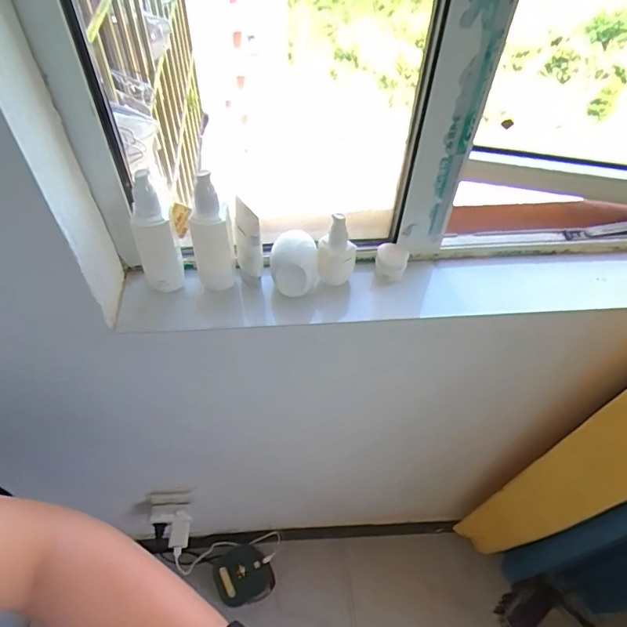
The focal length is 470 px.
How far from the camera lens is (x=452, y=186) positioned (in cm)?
55.5

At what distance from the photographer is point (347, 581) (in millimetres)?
1284

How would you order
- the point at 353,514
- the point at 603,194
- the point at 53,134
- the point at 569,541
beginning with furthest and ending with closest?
the point at 353,514
the point at 569,541
the point at 603,194
the point at 53,134

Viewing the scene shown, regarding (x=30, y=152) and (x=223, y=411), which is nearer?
(x=30, y=152)

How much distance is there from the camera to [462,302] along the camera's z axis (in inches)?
28.10

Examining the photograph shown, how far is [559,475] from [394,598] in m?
0.71

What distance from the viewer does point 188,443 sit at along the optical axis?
0.87 m

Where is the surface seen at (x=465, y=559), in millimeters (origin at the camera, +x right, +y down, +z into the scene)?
(408, 663, 1270)

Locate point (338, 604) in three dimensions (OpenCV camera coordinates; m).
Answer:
(0.068, 0.778, 1.262)

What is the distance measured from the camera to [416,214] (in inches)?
22.85

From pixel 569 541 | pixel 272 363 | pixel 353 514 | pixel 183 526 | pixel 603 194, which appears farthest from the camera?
pixel 353 514

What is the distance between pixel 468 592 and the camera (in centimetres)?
124.1

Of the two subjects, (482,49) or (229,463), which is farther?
(229,463)

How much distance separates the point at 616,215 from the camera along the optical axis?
2.385 ft

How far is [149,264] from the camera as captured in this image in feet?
1.93

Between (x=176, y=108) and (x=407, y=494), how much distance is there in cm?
160.1

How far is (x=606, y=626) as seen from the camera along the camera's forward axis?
117.4 cm

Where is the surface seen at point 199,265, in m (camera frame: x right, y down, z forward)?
(-0.148, -0.063, 0.615)

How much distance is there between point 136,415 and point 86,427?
8.6cm

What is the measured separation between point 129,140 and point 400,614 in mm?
1325

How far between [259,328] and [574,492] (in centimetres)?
61.5

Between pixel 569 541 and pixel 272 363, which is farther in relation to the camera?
pixel 569 541

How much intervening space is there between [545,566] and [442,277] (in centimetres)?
67.9
